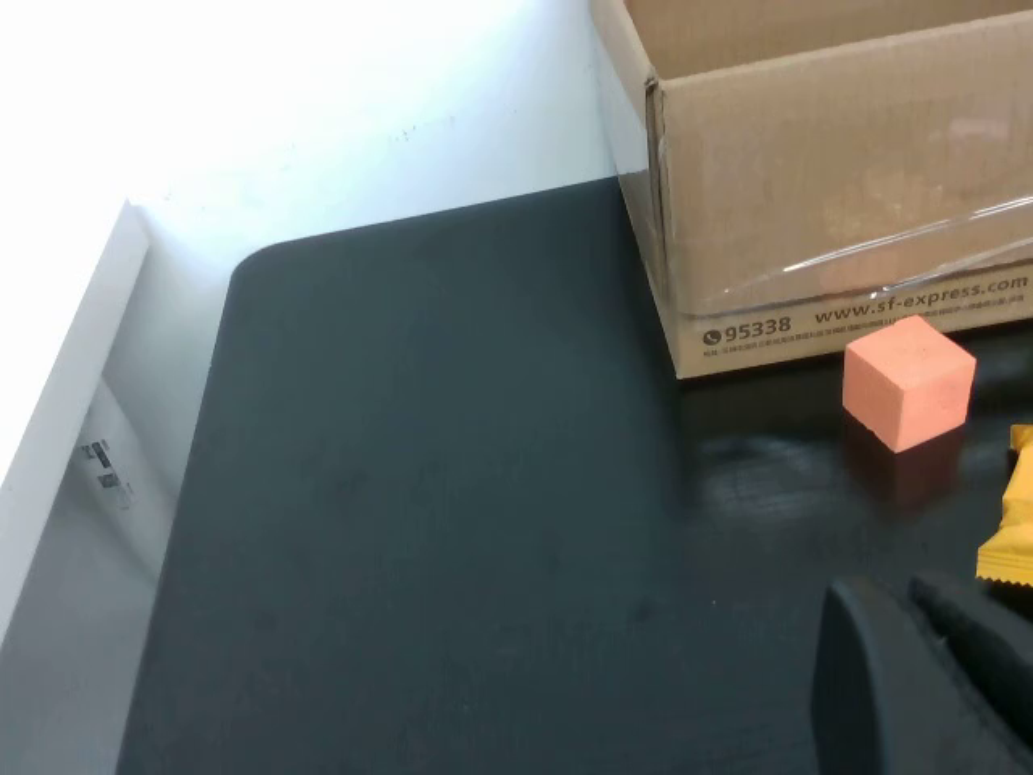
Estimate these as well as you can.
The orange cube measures 5.4 cm across.
